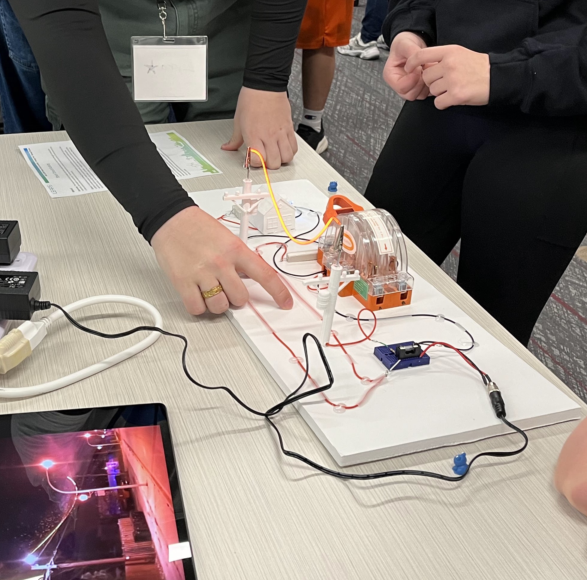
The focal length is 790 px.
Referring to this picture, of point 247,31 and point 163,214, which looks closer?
point 163,214

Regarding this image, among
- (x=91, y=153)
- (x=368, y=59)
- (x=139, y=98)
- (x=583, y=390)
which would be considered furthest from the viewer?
(x=368, y=59)

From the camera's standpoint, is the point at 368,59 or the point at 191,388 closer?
the point at 191,388

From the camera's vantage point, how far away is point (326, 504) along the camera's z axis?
0.68 metres

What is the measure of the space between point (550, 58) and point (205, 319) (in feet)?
1.85

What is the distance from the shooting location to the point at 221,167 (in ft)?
4.28

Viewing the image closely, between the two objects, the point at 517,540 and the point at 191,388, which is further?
the point at 191,388

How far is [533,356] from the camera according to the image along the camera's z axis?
876 millimetres

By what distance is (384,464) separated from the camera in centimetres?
73

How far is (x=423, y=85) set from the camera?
1.20 metres

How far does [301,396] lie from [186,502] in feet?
0.50

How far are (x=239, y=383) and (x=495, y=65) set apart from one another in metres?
0.56

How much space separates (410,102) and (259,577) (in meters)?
0.88

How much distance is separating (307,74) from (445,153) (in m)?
1.98

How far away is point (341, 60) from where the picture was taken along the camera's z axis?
4499mm

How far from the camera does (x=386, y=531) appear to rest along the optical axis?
0.66 meters

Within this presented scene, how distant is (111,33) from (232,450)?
0.86 meters

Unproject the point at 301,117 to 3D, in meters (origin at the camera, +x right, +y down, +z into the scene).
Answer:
(0.03, -0.73, 3.31)

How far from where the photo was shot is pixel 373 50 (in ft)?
14.8

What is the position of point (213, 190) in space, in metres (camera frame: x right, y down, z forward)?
(-0.12, -0.15, 1.22)

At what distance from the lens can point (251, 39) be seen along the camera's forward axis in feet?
4.26

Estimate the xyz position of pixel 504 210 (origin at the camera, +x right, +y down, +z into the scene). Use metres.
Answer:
(0.31, -0.12, 1.14)

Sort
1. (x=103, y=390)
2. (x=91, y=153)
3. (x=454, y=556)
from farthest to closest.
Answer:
(x=91, y=153) → (x=103, y=390) → (x=454, y=556)
